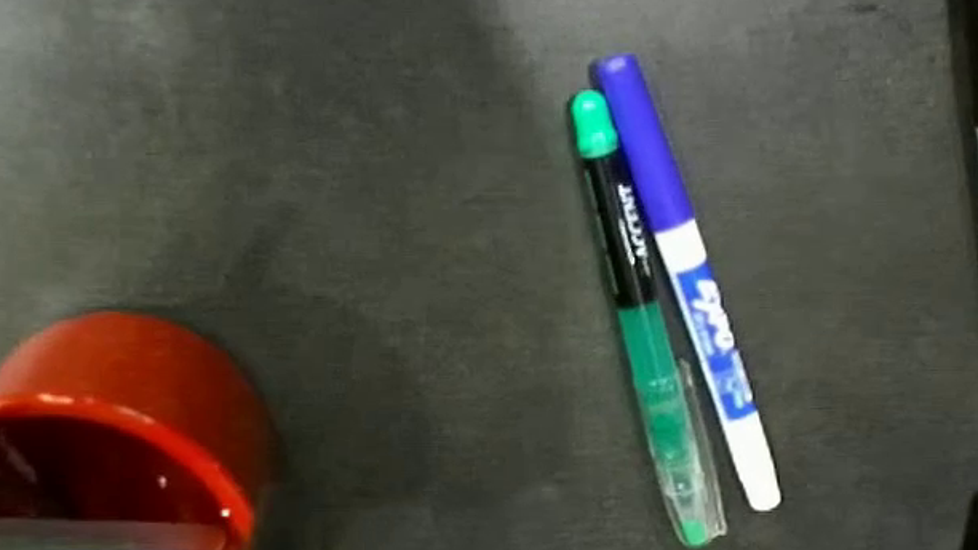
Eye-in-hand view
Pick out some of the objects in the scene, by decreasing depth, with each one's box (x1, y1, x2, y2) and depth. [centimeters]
green highlighter pen: [569, 90, 726, 547], 32.0 cm
blue dry-erase marker: [591, 54, 781, 512], 30.1 cm

